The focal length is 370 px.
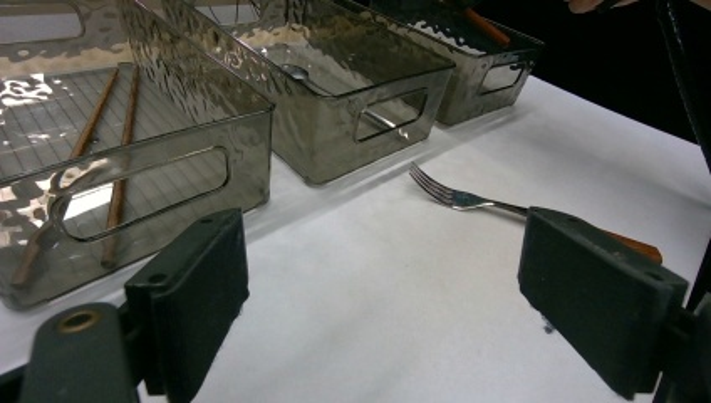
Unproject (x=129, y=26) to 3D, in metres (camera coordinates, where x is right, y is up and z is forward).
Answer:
(-0.214, 0.167, 0.343)

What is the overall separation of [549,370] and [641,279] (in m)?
0.168

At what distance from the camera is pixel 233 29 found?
0.435 metres

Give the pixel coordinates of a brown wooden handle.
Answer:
[643, 249]

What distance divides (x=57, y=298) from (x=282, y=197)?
5.47 inches

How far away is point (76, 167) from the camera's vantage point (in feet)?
0.506

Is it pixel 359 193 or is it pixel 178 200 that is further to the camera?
pixel 359 193

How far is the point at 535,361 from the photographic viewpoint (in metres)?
0.202

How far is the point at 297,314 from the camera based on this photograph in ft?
0.656

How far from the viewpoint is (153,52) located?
0.322 meters

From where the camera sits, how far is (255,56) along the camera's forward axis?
265 millimetres

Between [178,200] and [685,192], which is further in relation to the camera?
[685,192]

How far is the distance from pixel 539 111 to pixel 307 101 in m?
0.358

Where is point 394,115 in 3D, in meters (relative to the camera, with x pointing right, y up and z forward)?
(0.040, 0.089, 0.371)

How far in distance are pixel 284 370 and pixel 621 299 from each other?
0.499 ft

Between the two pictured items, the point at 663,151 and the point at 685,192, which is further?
the point at 663,151

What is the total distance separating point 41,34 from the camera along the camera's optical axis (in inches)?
12.59

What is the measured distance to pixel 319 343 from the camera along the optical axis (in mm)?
190
